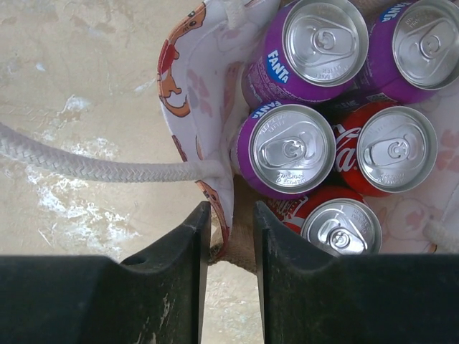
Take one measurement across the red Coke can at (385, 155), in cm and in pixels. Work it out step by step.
True size ~ 5.9 cm
Opposite edges: (383, 101), (388, 194)
Apparent size = sqrt((388 - 383)**2 + (194 - 101)**2) = 93 px
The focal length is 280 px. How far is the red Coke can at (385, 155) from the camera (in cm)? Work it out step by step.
Depth = focal length * true size / apparent size = 280 * 5.9 / 93 = 17.8 cm
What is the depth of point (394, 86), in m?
0.174
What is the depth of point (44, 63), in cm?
27.1
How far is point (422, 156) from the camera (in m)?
0.178
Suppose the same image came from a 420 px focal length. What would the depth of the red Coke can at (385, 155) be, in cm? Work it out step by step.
Depth = focal length * true size / apparent size = 420 * 5.9 / 93 = 26.6 cm
